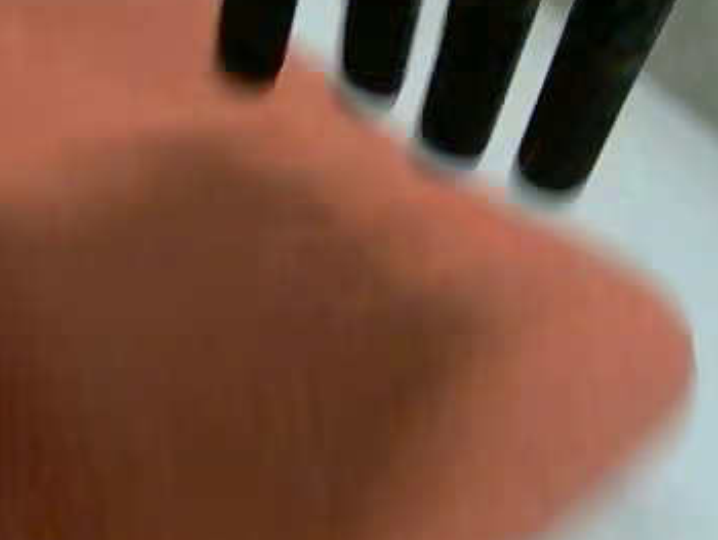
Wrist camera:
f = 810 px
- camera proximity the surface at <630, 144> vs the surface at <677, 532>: The surface at <677, 532>.
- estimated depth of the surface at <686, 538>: 23.1 centimeters.
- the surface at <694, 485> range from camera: 25.3 centimeters.
